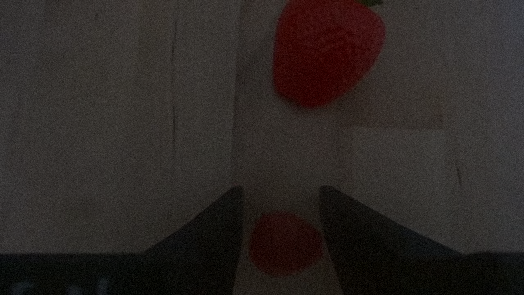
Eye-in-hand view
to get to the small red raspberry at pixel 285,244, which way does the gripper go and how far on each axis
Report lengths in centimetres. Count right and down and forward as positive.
[-0.1, 1.4, -1.3]

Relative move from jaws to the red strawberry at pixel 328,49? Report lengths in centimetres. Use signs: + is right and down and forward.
[1.2, -5.6, -0.1]

